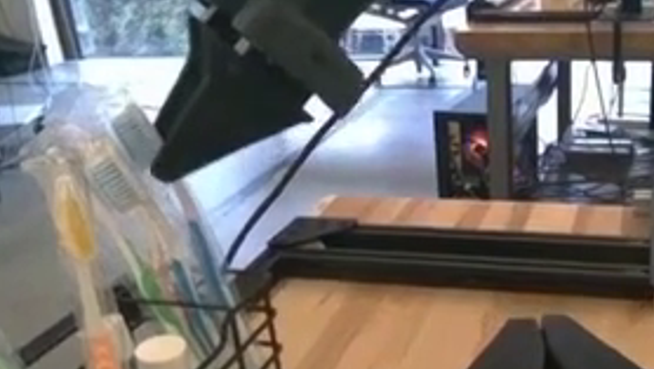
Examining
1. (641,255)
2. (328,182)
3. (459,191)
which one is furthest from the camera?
(328,182)

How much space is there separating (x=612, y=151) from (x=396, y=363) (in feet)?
8.348

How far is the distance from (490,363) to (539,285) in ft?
1.659

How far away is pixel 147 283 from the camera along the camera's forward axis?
39.7cm

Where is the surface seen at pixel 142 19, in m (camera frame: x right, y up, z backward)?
(-1.165, 1.070, -5.338)

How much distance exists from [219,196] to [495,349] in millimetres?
3364

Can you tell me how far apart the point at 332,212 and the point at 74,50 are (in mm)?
5164

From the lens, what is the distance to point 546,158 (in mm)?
2872

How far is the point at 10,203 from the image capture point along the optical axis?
142.99 inches

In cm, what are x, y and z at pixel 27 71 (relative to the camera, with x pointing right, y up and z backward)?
(-185.0, 70.7, -529.0)

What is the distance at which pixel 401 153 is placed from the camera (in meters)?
3.449

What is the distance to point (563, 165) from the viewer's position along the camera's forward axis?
277.5 centimetres

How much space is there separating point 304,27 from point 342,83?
2.7cm

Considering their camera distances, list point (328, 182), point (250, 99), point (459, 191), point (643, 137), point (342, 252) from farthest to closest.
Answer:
point (328, 182) → point (643, 137) → point (459, 191) → point (342, 252) → point (250, 99)

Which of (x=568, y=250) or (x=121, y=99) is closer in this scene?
(x=121, y=99)

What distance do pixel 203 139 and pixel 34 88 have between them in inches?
194.22

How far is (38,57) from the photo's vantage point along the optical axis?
17.556 feet

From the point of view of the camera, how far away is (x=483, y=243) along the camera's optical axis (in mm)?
629

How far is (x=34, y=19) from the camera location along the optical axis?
5.309 metres

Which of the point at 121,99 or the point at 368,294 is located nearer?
the point at 121,99

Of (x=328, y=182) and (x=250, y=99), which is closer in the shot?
(x=250, y=99)

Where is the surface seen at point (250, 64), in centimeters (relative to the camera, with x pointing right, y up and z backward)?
(-3.2, 5.3, -35.3)

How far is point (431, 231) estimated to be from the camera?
0.668 meters
